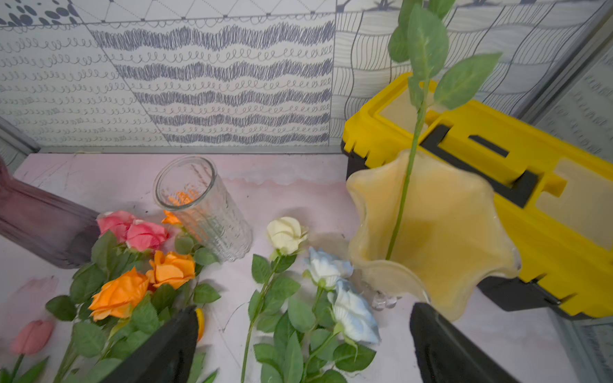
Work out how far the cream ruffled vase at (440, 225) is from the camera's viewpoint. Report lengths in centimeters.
27.2 centimeters.
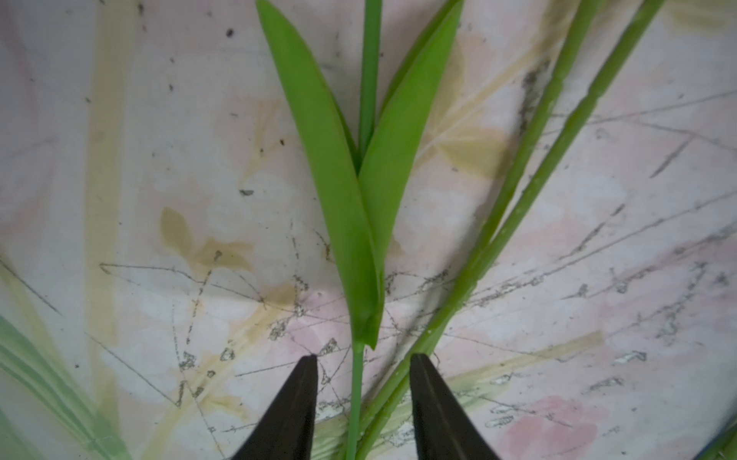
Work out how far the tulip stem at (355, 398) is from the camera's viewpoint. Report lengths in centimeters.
12.8 centimeters.
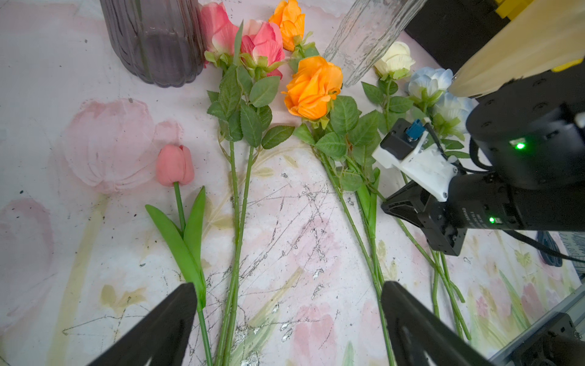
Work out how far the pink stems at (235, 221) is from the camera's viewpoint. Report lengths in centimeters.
24.8 centimeters.
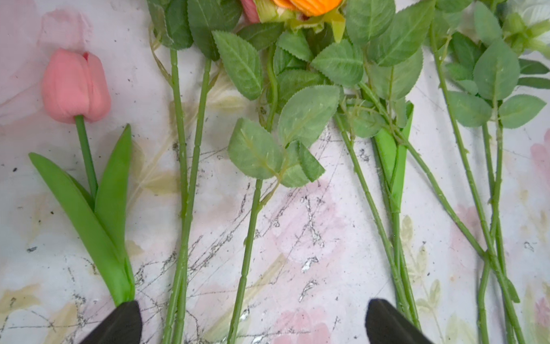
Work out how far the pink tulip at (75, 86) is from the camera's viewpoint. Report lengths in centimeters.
15.1 centimeters.
